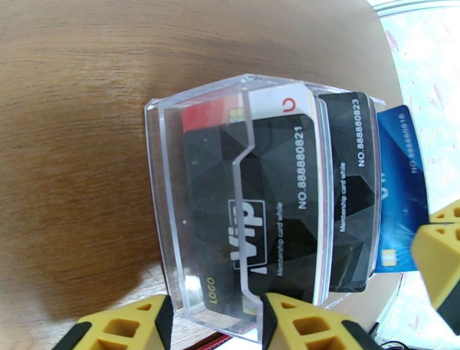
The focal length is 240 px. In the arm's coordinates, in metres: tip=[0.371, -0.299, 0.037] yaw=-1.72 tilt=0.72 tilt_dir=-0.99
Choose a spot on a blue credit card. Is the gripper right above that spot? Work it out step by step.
Blue credit card: at (405, 201)
Spot straight below the gripper: (226, 300)
Gap right in the image ≈ 0.073 m
Gap up in the image ≈ 0.038 m
Image right, in the arm's axes = (cos(yaw), sin(yaw)) = (cos(-1.72), sin(-1.72)) = (-0.149, -0.989)
Image up, in the arm's axes = (-sin(yaw), cos(yaw)) = (0.989, -0.149)
Move = gap right · image right + gap up · image up = 0.073 · (-0.149, -0.989) + 0.038 · (0.989, -0.149) = (0.027, -0.078) m
Target = tip + move = (0.371, -0.299) + (0.027, -0.078) = (0.398, -0.377) m
Distance to move = √(0.027² + (-0.078)²) = 0.083 m
Lined up (within 0.02 m)? 0.083 ≥ 0.02, so no
